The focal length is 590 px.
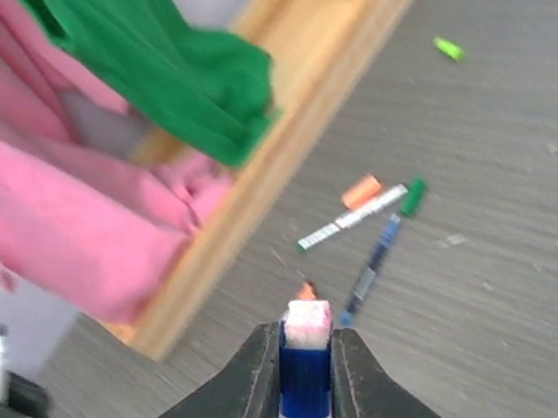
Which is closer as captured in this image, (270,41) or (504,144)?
(504,144)

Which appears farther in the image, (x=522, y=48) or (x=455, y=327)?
(x=522, y=48)

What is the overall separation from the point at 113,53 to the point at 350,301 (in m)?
0.307

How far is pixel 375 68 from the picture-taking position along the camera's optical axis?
72.9 centimetres

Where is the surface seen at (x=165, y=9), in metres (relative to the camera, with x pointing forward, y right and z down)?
(0.763, -0.138, -0.244)

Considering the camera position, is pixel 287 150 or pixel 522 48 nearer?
pixel 522 48

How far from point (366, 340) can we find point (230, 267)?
20.7 cm

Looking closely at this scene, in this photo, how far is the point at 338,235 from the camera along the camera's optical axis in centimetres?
60.5

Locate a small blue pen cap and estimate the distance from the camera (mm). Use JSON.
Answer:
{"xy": [305, 375], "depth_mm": 136}

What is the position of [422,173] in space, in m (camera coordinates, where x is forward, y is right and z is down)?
(0.593, 0.145, -0.036)

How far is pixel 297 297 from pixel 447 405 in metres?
0.195

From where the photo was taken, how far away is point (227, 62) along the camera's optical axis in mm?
816

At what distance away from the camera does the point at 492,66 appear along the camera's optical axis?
24.59 inches

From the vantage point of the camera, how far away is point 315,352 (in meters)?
0.133

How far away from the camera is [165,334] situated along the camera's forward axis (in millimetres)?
636

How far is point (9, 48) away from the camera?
66.3 centimetres

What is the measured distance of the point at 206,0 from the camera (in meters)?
0.874

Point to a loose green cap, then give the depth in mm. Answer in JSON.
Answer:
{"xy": [449, 48], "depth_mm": 668}

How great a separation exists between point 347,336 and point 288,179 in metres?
0.570
